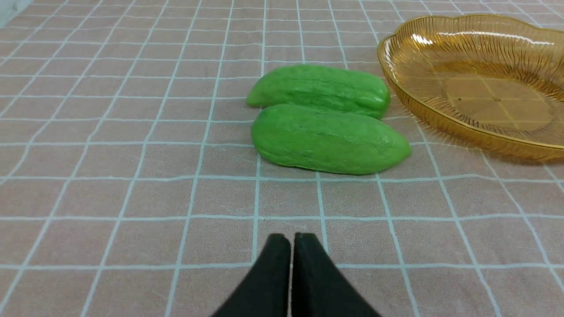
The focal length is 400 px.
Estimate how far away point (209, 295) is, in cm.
23.6
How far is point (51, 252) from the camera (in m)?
0.256
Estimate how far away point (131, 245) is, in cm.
26.1
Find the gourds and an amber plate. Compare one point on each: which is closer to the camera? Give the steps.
Gourds: at (319, 90), depth ≈ 34.6 cm
Amber plate: at (476, 83), depth ≈ 42.3 cm
Depths: 34.6 < 42.3
Answer: gourds
